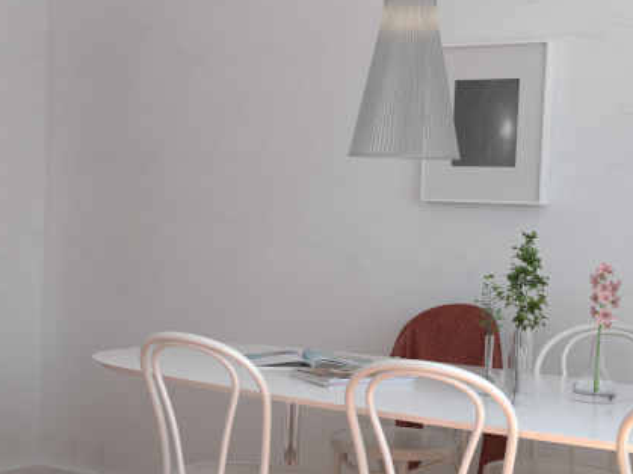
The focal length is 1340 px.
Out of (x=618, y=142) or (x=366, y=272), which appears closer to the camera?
(x=618, y=142)

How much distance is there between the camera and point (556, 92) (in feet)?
14.5

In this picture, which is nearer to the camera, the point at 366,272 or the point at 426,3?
the point at 426,3

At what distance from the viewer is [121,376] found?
17.8 feet

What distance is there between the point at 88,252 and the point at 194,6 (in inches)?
43.9

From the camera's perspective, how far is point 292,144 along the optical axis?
4.98 metres

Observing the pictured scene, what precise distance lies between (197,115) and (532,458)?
1.98m

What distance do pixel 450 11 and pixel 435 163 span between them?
0.52 meters

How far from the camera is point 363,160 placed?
4.81 meters

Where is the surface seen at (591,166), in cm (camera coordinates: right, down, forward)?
(86, -22, 436)

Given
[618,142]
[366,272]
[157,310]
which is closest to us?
[618,142]

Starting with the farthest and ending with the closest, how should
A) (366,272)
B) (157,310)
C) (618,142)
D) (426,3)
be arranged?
(157,310) > (366,272) > (618,142) > (426,3)

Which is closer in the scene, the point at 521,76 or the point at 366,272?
the point at 521,76

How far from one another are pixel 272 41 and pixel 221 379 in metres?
1.86

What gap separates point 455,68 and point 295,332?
3.72ft

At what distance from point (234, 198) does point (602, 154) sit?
1.43 metres

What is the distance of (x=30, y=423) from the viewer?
5.65 m

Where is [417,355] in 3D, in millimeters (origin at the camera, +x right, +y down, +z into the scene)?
(327, 389, 4444)

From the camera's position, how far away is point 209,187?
518 centimetres

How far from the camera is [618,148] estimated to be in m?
4.32

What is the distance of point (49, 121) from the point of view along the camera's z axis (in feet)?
18.5

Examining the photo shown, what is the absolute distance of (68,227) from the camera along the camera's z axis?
559 cm

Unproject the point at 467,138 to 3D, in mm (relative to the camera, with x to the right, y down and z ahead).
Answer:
(493, -326, 4544)
